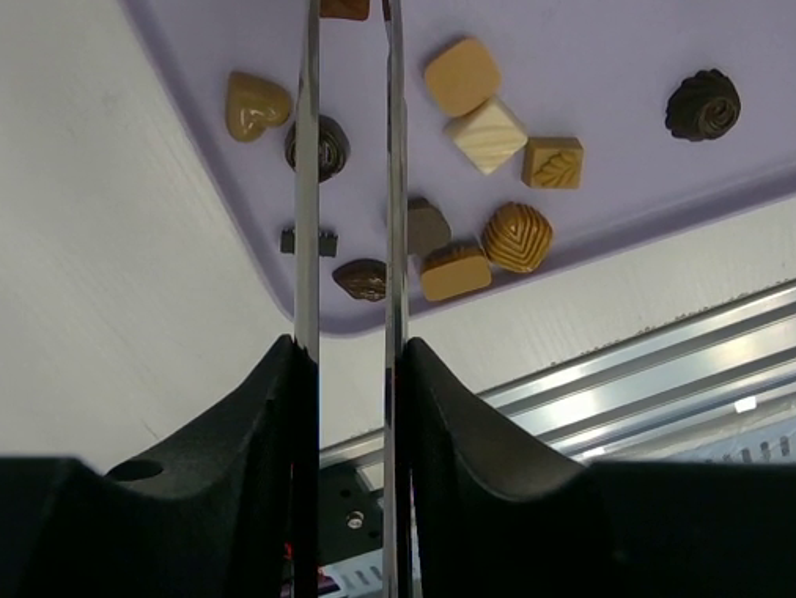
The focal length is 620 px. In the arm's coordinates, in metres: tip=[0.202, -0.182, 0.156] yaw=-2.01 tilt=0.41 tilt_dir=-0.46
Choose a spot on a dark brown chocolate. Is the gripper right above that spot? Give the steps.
Dark brown chocolate: at (703, 107)
Where the gripper would land: (351, 173)
Gap right in the picture ≈ 0.144 m
Gap up in the picture ≈ 0.033 m
Picture right, in the arm's axes = (cos(yaw), sin(yaw)) = (cos(-2.01), sin(-2.01)) = (-0.425, -0.905)
Picture up, in the arm's axes = (-sin(yaw), cos(yaw)) = (0.905, -0.425)
Move = gap right × picture right + gap up × picture up = 0.144 × (-0.425, -0.905) + 0.033 × (0.905, -0.425) = (-0.031, -0.144) m
New position = tip + move = (0.202, -0.182) + (-0.031, -0.144) = (0.171, -0.326) m
Distance to move = √((-0.031)² + (-0.144)²) = 0.147 m
Lined up (within 0.02 m)? 0.147 ≥ 0.02, so no
